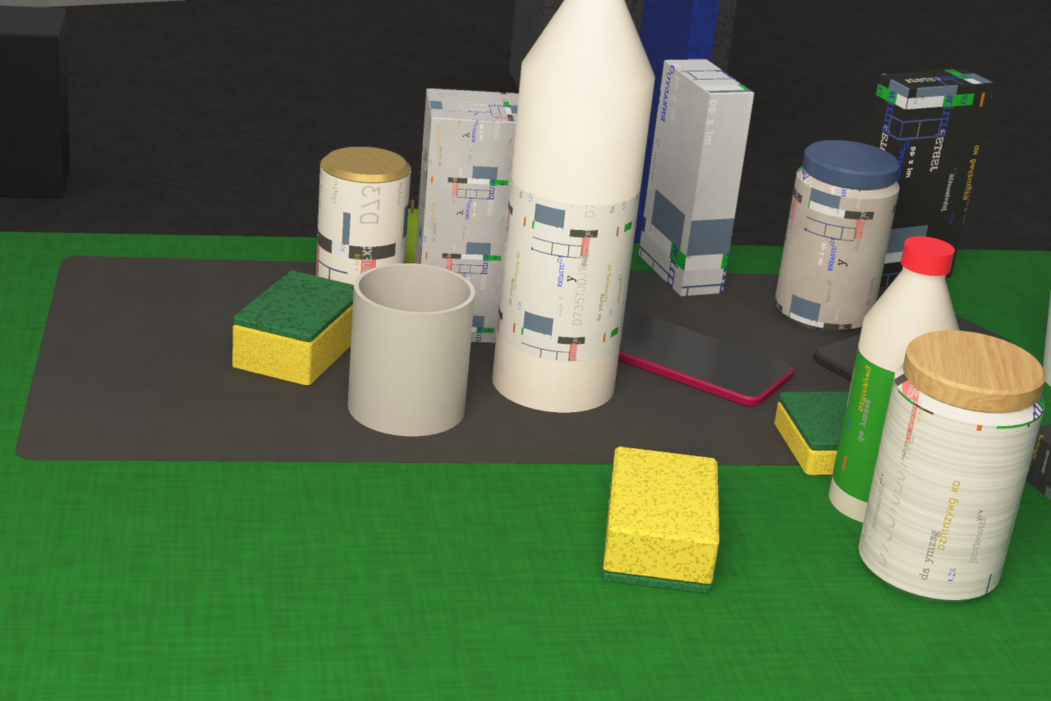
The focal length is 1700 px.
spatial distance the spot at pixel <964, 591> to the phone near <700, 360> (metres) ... 0.31
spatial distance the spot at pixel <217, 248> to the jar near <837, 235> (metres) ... 0.49
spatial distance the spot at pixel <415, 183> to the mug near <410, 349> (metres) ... 2.45
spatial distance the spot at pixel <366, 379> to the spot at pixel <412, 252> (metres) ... 0.21
